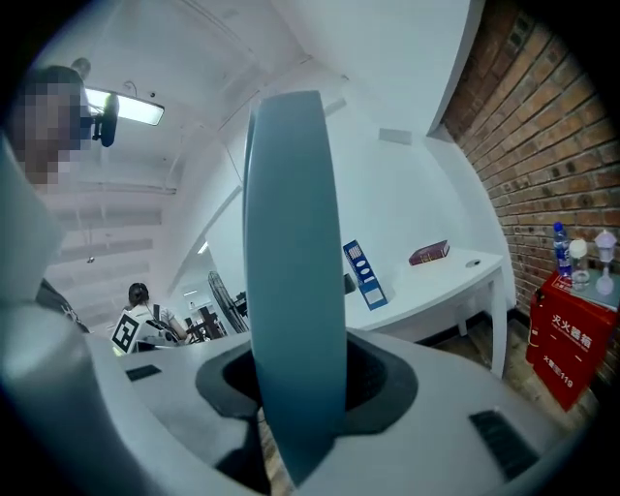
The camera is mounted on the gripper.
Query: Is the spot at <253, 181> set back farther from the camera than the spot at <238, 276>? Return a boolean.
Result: false
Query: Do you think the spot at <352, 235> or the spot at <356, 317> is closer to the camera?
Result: the spot at <356, 317>
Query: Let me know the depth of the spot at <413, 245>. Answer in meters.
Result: 0.876 meters
